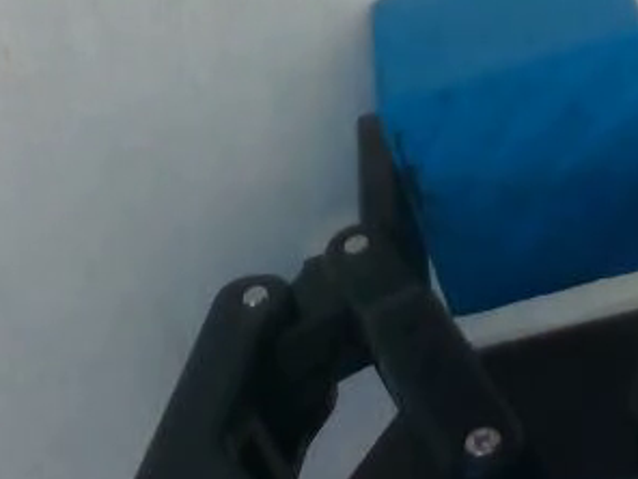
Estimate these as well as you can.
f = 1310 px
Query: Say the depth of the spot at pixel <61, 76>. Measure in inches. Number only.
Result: 11.1
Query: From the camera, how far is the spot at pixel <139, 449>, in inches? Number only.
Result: 13.1
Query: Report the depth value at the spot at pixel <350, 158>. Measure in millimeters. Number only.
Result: 290
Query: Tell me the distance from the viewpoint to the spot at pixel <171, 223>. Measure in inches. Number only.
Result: 11.8
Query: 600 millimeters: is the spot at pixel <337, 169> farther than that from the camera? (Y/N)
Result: N
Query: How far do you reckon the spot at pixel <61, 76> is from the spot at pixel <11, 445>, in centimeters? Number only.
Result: 10.3
